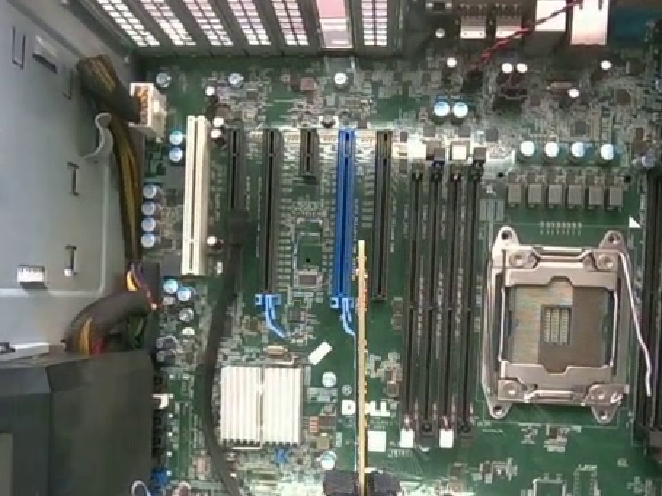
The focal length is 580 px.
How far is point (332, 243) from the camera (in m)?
0.317
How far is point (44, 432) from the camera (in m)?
0.210
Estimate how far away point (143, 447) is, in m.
0.293
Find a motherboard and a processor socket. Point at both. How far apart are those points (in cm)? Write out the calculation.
Motherboard: pixel (511, 189), depth ≈ 30.4 cm
Processor socket: pixel (556, 313), depth ≈ 30.5 cm
Gap in the image plane ≈ 7.0 cm
Depth gap = 30.5 - 30.4 = 0.1 cm
Total distance = √(gap in the image plane² + depth gap²) = √(7.0² + 0.1²) = 7.0 cm
